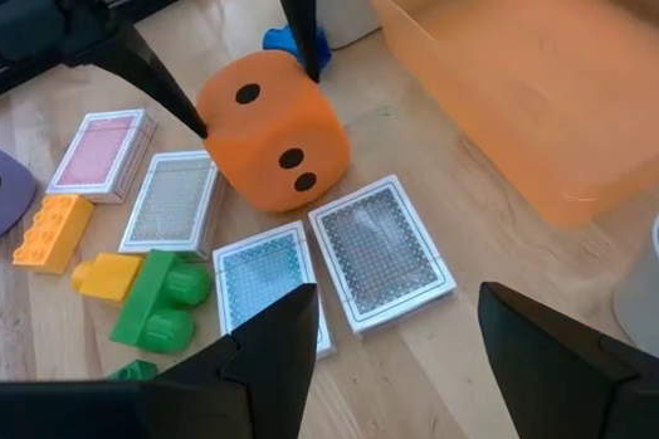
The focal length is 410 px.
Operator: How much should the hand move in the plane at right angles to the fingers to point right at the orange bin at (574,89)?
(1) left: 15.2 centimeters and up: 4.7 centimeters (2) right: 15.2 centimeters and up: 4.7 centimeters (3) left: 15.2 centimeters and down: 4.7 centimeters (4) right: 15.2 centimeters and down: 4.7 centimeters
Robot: 2
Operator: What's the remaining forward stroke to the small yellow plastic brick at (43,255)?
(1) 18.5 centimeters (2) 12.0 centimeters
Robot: 1
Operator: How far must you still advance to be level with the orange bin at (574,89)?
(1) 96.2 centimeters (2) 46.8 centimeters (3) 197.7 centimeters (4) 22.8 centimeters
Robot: 4
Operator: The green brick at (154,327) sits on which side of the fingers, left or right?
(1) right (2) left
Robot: 2
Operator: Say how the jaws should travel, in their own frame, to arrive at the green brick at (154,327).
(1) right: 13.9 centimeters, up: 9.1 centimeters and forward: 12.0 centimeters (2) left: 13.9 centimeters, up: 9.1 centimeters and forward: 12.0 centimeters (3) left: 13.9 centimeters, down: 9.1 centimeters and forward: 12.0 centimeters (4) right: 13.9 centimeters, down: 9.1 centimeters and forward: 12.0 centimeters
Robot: 3
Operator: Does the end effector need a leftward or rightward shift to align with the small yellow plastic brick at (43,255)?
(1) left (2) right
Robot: 1
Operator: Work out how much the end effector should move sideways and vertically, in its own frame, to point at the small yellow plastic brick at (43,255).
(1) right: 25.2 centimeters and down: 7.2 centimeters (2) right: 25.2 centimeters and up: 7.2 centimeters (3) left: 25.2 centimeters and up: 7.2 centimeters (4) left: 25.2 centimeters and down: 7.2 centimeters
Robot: 4
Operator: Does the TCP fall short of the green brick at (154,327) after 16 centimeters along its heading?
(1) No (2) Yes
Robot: 1
